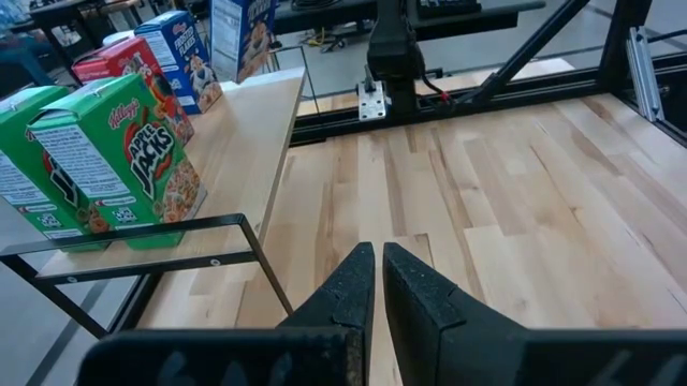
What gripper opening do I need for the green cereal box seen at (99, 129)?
7.9 cm.
